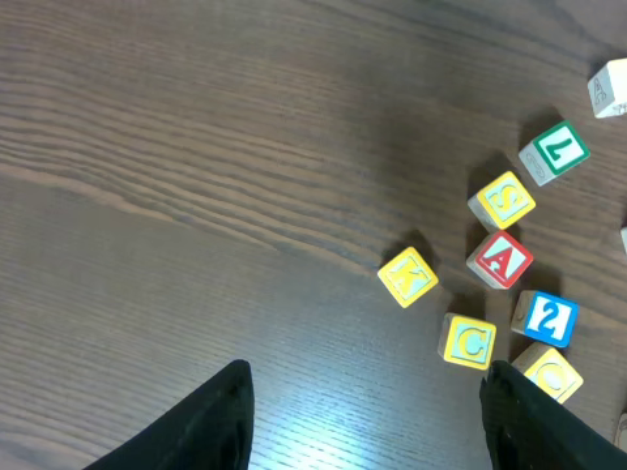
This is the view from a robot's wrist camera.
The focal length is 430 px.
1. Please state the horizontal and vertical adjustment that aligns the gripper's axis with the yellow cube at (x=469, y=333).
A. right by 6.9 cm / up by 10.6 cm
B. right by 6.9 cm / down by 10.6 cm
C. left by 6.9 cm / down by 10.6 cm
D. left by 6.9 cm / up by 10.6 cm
B
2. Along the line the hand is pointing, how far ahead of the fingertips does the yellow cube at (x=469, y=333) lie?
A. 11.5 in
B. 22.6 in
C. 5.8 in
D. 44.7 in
C
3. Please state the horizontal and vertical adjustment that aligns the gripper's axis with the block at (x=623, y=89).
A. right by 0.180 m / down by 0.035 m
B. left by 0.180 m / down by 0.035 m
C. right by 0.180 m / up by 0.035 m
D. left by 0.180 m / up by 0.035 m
C
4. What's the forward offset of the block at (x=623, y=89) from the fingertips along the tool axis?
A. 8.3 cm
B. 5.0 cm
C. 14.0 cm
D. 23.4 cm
D
